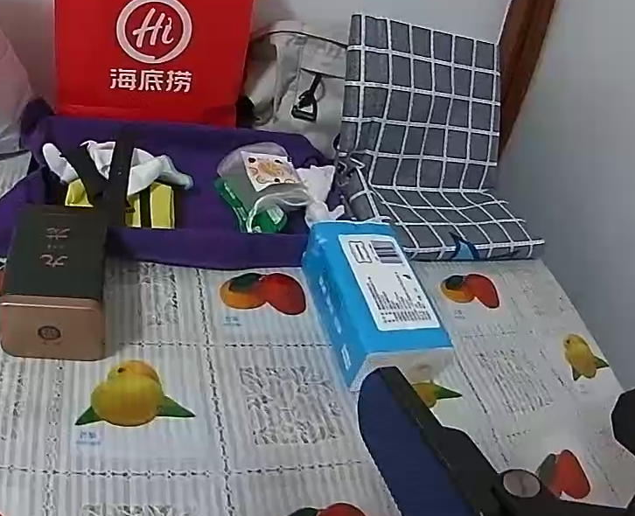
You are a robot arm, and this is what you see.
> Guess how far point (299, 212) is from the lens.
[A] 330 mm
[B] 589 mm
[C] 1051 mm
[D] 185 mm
B
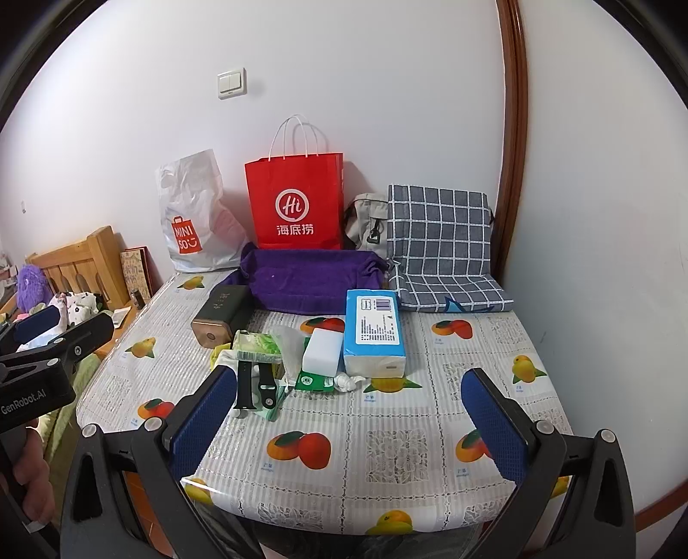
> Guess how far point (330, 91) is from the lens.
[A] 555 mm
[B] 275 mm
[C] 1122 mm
A
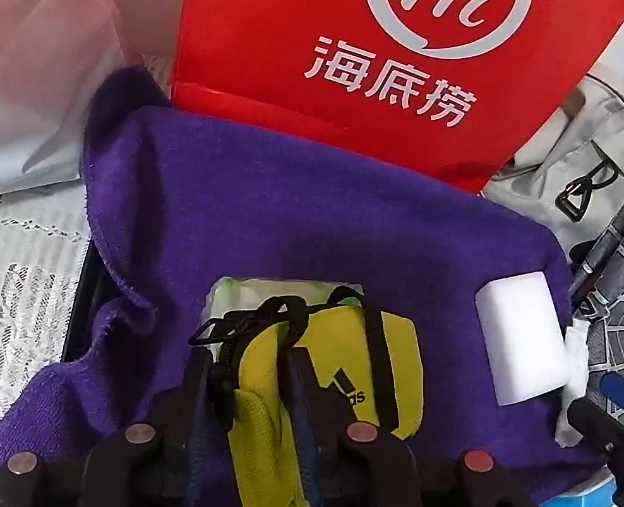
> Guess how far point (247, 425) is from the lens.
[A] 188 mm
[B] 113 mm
B
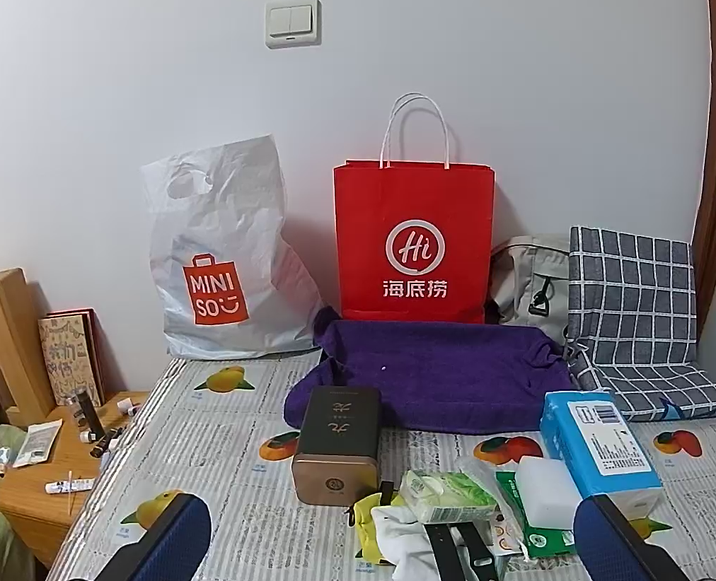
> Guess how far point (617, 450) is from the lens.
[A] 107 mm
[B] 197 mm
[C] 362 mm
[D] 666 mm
C
